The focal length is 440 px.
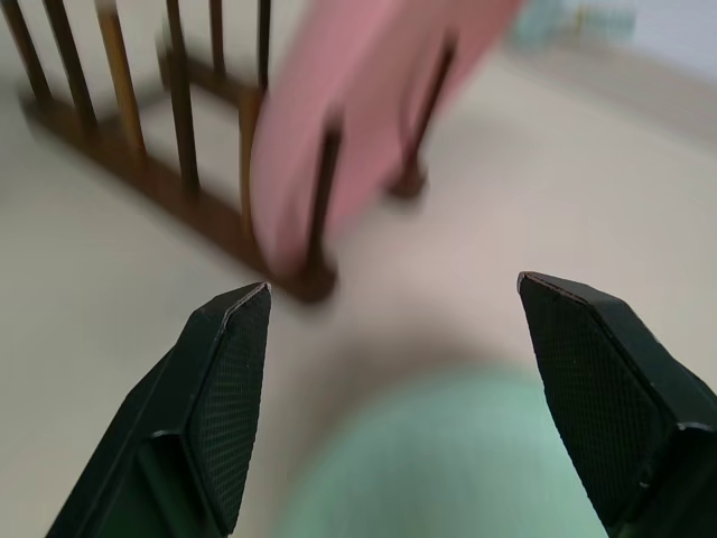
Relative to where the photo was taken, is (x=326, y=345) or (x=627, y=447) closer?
(x=627, y=447)

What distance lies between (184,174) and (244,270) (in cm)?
5.7

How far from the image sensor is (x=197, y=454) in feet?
0.199

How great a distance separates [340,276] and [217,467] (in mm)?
146

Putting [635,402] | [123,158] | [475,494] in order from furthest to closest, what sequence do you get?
[123,158]
[475,494]
[635,402]

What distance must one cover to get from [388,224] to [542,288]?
144 mm

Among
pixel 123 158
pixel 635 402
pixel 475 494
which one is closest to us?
pixel 635 402

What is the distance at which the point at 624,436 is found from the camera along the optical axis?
65 mm

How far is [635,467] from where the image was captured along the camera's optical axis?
0.063 metres

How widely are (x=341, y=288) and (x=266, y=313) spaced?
10.8 cm

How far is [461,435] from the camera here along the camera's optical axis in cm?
17.3

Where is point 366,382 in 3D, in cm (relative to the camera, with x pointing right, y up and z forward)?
(0.6, -4.6, 18.0)

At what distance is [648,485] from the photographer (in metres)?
0.061

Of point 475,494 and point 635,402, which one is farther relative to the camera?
point 475,494

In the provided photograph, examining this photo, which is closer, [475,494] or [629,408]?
[629,408]

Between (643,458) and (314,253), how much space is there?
0.157 m

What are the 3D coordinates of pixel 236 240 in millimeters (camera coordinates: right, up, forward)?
(-54, 13, 205)

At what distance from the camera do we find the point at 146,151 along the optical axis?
0.735 feet

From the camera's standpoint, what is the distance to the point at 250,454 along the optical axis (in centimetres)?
8.0

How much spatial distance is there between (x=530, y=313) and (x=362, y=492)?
0.312 ft

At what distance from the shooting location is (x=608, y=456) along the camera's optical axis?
68 mm

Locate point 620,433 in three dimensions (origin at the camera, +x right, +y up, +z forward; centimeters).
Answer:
(4.0, -2.5, 6.6)

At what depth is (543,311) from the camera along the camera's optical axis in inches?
3.58
